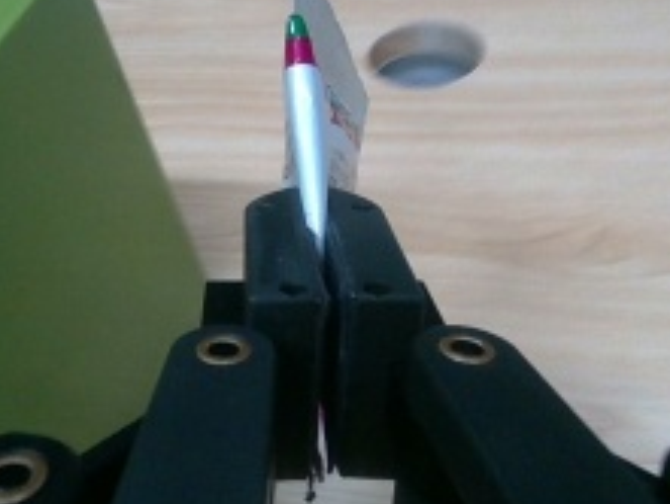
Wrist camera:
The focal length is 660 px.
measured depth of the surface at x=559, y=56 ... 0.29 meters
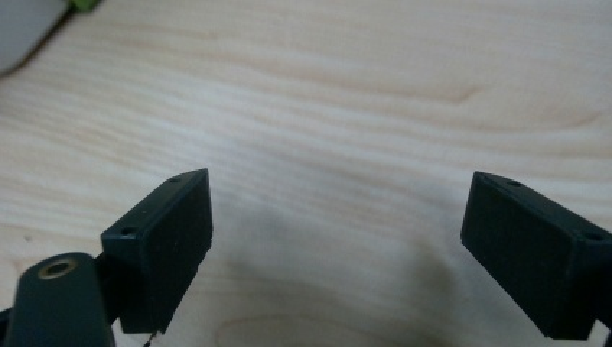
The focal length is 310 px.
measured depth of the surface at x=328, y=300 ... 0.10 meters
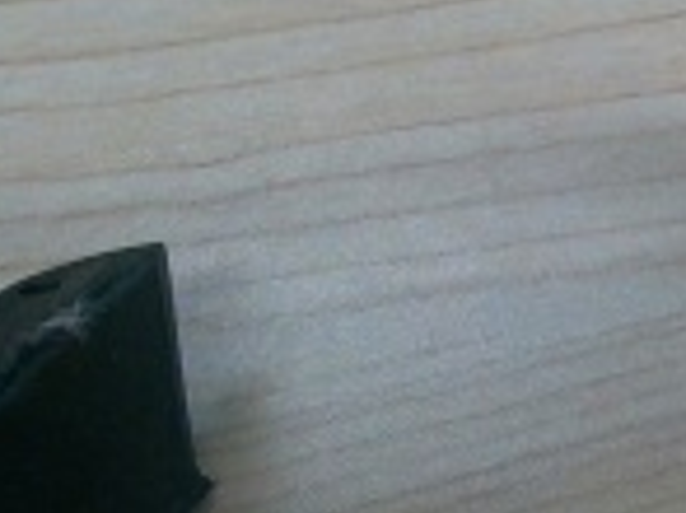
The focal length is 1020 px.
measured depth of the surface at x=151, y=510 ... 0.09 meters
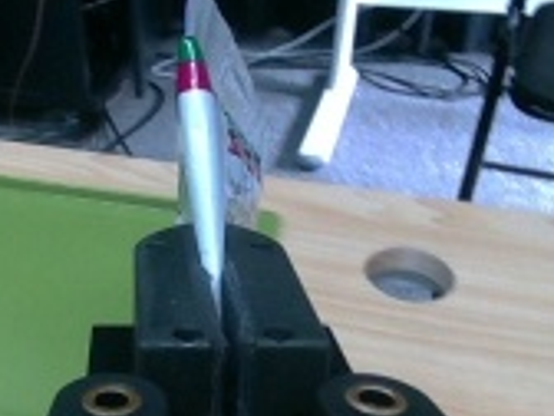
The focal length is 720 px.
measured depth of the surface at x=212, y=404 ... 0.08 meters
